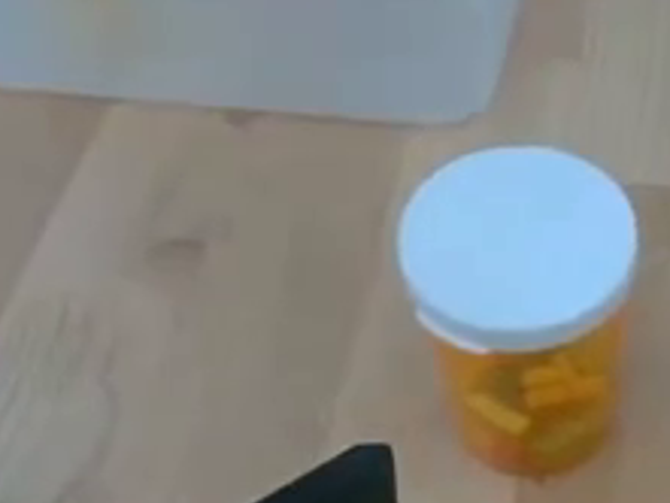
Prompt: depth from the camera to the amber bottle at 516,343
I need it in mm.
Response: about 172 mm

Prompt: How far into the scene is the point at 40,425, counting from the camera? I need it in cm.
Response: about 25.8 cm

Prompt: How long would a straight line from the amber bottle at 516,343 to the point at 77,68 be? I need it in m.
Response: about 0.193 m

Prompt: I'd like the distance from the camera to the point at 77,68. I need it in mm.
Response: about 319 mm

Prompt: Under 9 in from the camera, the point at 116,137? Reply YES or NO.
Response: NO

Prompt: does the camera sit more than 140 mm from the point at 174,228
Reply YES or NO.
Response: YES

